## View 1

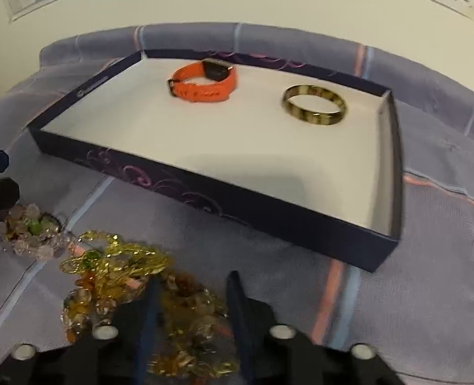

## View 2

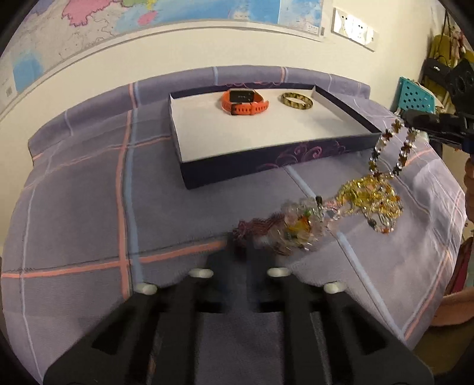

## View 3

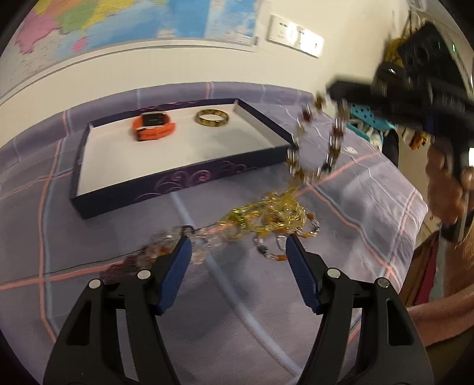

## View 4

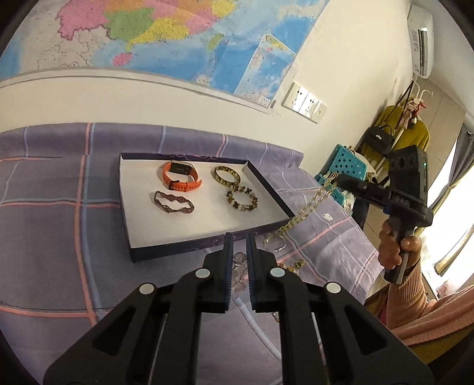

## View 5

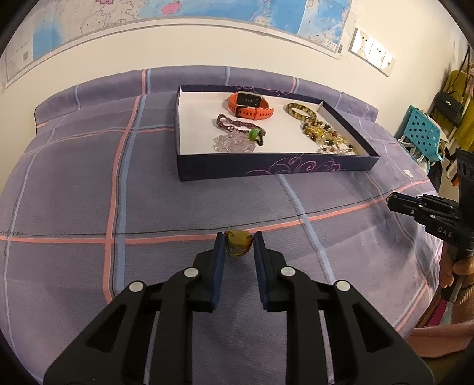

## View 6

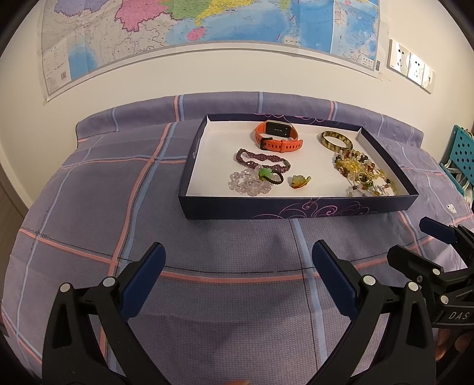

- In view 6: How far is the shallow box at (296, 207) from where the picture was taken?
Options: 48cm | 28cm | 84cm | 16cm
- 16cm
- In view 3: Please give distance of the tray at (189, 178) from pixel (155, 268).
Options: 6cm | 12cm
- 12cm
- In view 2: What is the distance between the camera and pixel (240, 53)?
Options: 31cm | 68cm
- 31cm
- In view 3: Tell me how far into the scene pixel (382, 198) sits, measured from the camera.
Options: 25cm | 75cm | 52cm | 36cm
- 25cm
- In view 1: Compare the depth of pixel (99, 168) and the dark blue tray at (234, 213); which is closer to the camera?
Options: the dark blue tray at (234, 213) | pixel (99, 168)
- the dark blue tray at (234, 213)
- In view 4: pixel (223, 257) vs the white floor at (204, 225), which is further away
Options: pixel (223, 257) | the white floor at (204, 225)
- the white floor at (204, 225)
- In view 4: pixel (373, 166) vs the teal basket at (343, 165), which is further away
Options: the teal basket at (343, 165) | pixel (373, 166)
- pixel (373, 166)
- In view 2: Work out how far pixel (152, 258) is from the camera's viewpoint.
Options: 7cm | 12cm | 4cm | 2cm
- 12cm
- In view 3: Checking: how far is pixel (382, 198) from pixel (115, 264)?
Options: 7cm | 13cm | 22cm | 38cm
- 38cm
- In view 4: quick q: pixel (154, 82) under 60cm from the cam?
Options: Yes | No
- Yes
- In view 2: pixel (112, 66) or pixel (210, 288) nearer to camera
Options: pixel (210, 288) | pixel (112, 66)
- pixel (210, 288)
